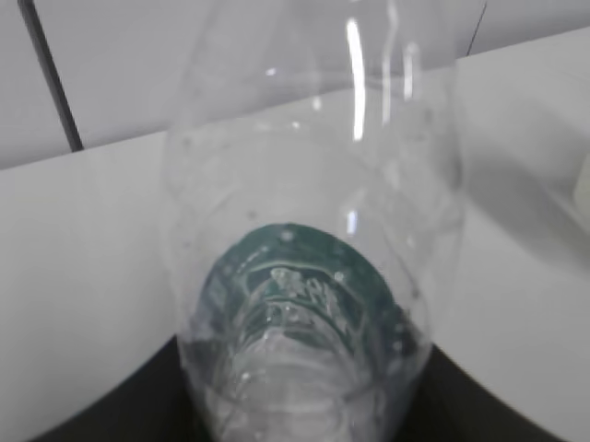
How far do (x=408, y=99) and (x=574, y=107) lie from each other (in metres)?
0.15

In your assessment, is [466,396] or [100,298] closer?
[466,396]

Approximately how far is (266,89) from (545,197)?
0.23m

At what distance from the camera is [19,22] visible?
267 millimetres

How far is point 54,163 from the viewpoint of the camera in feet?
1.06

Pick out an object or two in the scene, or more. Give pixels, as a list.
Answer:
- clear bottle (310, 238)

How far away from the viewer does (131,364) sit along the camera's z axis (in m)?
0.23

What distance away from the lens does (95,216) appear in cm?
29.2

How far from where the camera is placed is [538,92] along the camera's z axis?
0.43 metres

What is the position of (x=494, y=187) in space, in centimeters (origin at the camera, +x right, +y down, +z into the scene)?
(14.7, -1.4, 33.7)

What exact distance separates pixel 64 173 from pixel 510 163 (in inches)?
12.98

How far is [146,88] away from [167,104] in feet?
0.07

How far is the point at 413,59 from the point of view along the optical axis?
442 millimetres

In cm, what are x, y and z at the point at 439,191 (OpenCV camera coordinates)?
(10.3, -1.0, 32.6)

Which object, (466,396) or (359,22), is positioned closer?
(466,396)

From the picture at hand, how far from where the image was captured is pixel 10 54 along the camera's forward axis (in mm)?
276

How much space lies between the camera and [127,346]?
23.5 centimetres

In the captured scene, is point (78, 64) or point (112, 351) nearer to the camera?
point (112, 351)
